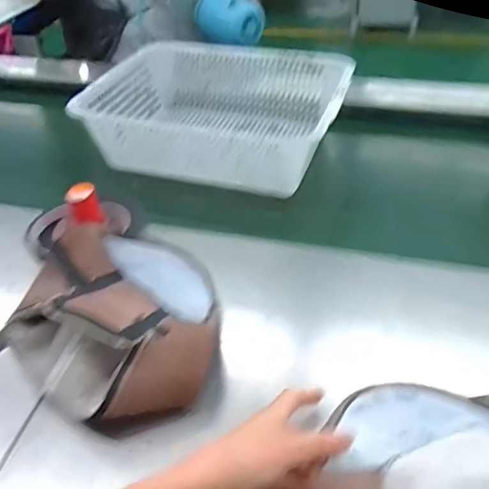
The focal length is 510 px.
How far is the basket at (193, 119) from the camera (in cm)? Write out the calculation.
Edges: (67, 102), (326, 132)
Physical span ~ 43.6 cm
Span in the image = sqrt((326 - 67)**2 + (132 - 102)**2) = 261 px
Depth = focal length * physical span / span in the image = 510 * 43.6 / 261 = 85.2 cm
